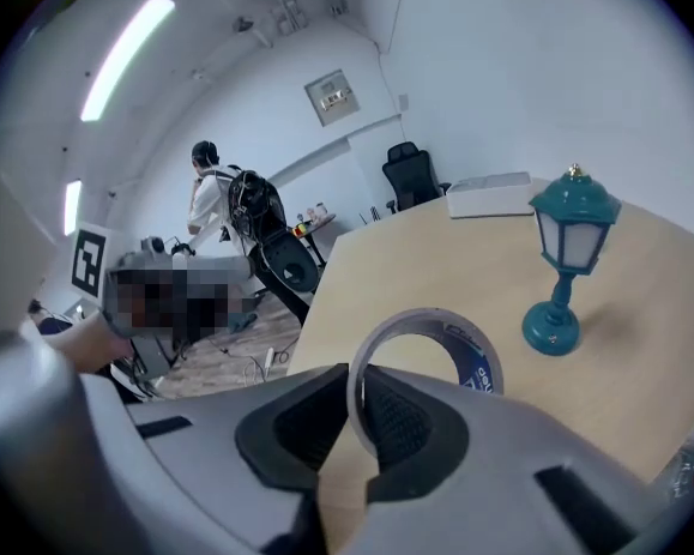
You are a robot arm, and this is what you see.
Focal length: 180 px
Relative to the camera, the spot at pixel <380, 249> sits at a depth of 0.57m.
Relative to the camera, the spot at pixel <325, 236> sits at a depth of 2.50m.
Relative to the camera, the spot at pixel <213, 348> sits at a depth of 2.27m.
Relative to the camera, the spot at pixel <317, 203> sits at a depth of 2.27m.
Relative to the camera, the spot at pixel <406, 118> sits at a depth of 1.52m.
